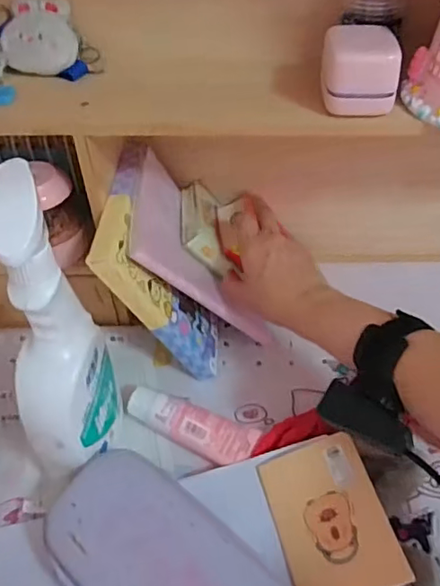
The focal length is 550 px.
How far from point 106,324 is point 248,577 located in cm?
31.3

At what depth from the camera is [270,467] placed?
19.26 inches

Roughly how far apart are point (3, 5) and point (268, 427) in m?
0.474

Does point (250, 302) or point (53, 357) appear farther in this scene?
point (250, 302)

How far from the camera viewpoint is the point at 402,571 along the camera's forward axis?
0.423 metres

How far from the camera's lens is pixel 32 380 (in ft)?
1.412

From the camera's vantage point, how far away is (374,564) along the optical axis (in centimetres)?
42.6

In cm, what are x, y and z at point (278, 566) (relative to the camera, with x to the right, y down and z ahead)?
(4.6, 20.5, 44.0)

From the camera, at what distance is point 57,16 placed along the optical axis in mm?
492

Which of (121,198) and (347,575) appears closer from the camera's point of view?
(347,575)

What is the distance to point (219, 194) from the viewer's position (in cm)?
64.2

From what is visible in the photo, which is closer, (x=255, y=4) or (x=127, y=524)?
(x=127, y=524)

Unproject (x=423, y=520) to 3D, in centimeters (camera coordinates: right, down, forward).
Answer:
(17.2, 18.8, 47.4)

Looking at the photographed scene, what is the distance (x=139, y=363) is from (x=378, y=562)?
0.302 metres

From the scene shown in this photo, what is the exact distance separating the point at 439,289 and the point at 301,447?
27.4cm

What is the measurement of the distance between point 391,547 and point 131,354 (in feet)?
1.042

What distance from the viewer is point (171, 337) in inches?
21.09

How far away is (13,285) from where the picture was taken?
0.384 meters

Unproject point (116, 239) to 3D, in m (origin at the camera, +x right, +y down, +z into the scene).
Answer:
(-0.091, -0.050, 0.492)

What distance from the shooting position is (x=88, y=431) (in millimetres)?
465

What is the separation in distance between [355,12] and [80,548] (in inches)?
19.06
